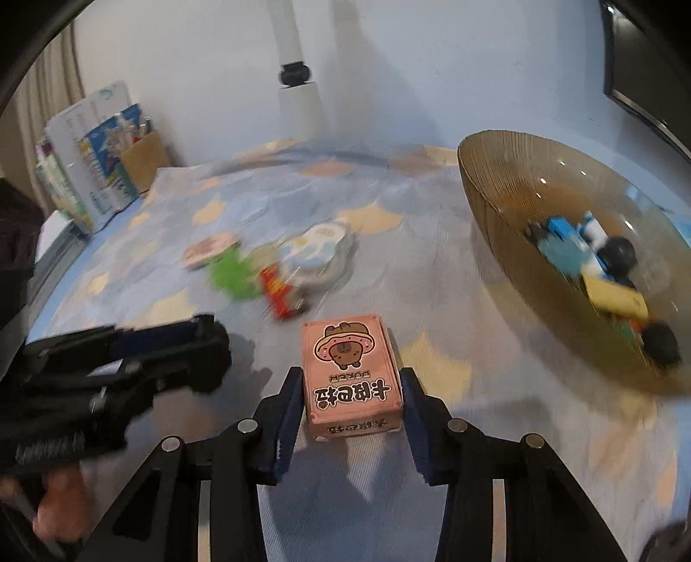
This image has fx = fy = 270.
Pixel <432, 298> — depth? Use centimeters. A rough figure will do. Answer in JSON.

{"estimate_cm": 16}

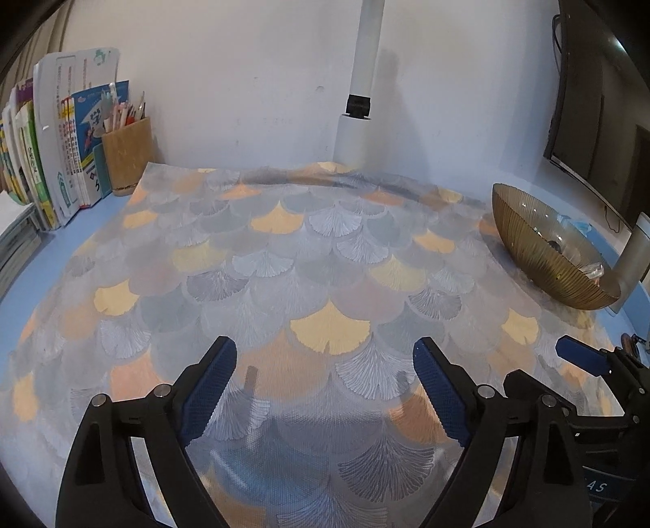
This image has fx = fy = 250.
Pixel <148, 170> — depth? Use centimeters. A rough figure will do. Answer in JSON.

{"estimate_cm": 31}

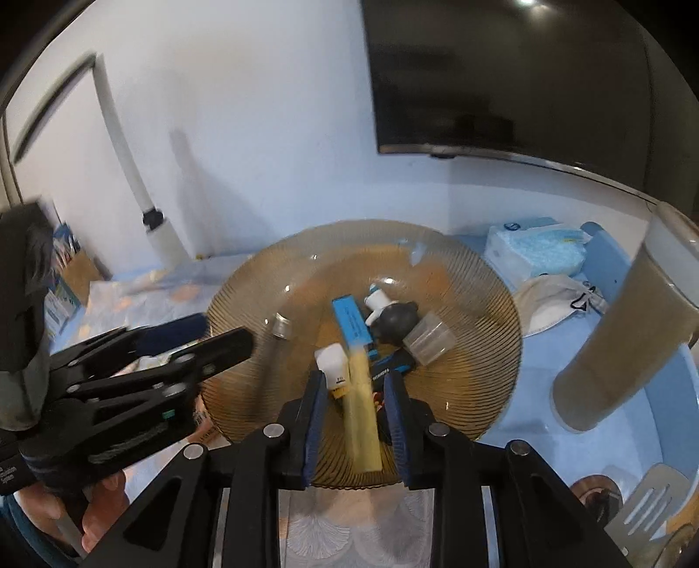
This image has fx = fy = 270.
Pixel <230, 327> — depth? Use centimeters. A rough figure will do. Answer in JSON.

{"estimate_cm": 24}

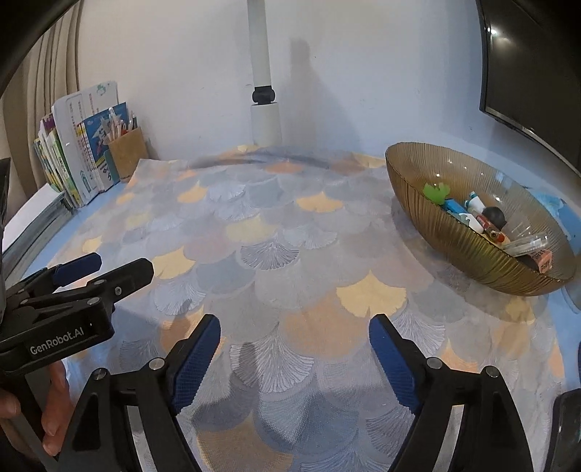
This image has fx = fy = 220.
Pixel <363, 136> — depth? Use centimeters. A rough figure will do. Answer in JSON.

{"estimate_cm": 36}

